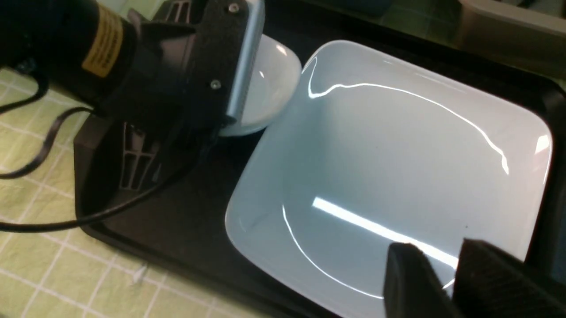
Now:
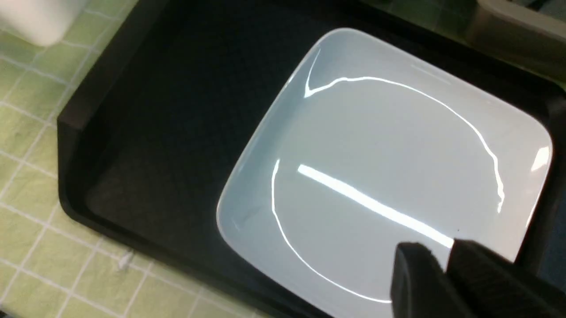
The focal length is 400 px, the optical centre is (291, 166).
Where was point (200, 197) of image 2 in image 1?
[209, 208]
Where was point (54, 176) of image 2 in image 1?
[71, 196]
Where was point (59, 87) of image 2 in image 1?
[76, 113]
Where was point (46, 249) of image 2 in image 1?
[64, 266]
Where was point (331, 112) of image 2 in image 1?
[332, 120]
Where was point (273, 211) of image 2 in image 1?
[281, 217]
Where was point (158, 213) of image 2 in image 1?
[170, 225]
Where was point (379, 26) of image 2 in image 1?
[372, 39]
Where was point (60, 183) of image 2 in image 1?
[77, 201]
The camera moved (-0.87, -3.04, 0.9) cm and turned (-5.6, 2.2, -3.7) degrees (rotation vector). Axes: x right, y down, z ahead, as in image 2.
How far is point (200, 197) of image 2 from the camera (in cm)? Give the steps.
Match in image 1: (209, 208)
Lens distortion: small
Corrected for the turn = (209, 208) rotated by (5.6, -2.2, 3.7) degrees = (192, 163)
Disparity in y = 163 − 197 = -34 px
Pixels from centre = 163 − 166 = -3 px
Depth = (focal length × move down − pixels from centre × move ahead) / disparity = (400 × (-3.04) − (-3) × 0.9) / (-34) = (-1216 − (-2.7)) / (-34) = -1213.3 / (-34) = 35.7 cm
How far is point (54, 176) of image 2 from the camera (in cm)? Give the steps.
Match in image 1: (71, 196)
Lens distortion: small
Corrected for the turn = (71, 196) rotated by (5.6, -2.2, 3.7) degrees = (51, 142)
Disparity in y = 142 − 176 = -34 px
Pixels from centre = 142 − 166 = -24 px
Depth = (focal length × move down − pixels from centre × move ahead) / disparity = (400 × (-3.04) − (-24) × 0.9) / (-34) = (-1216 − (-21.6)) / (-34) = -1194.4 / (-34) = 35.1 cm
